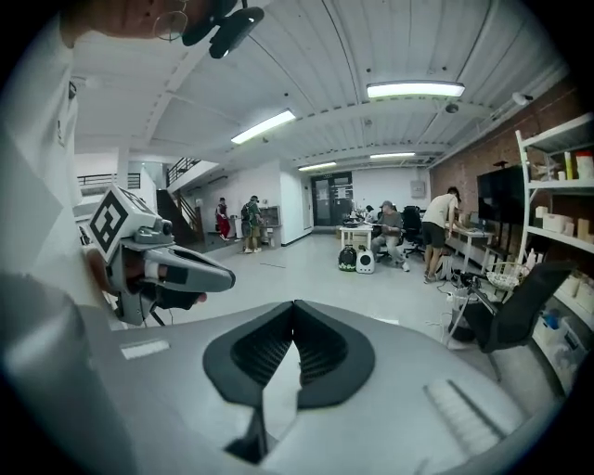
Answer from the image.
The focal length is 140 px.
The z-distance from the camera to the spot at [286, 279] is 2.3 m.
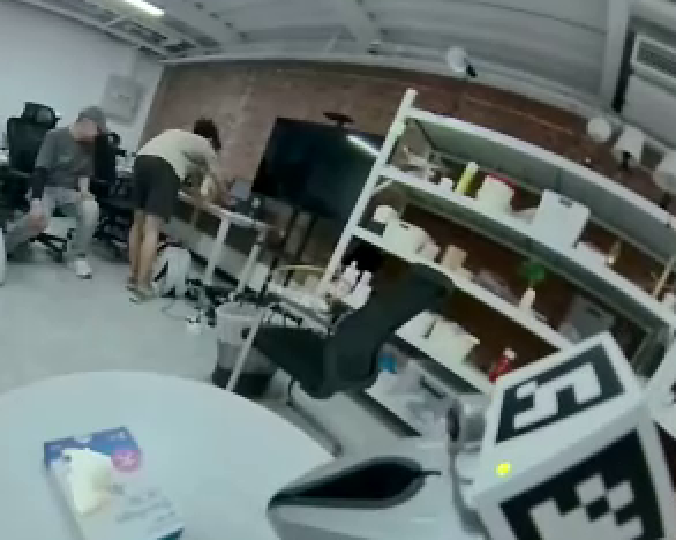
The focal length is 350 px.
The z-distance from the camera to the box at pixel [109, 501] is 0.2 m.
